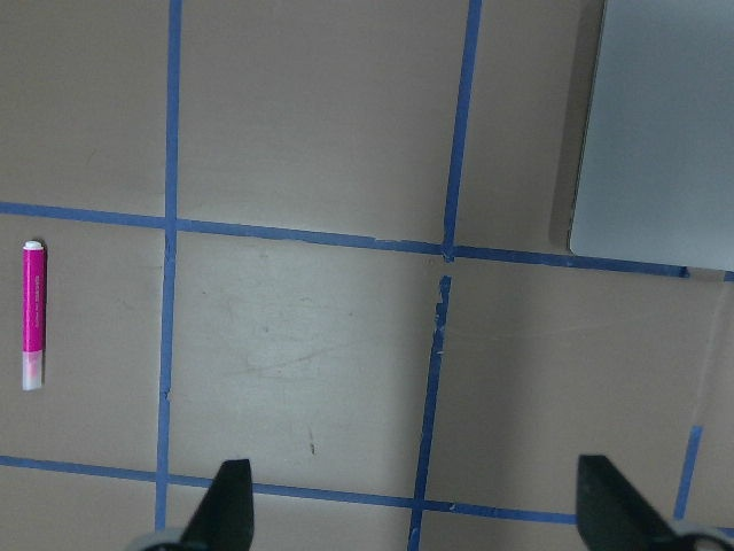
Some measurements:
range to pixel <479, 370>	47.3 cm
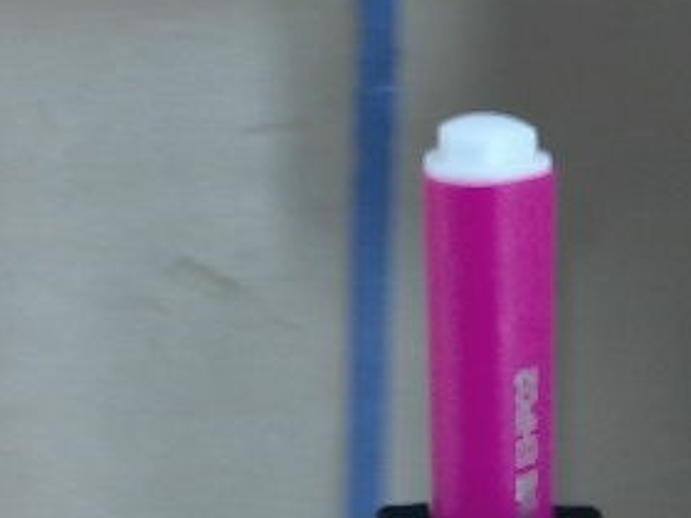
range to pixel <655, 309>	26.9 cm
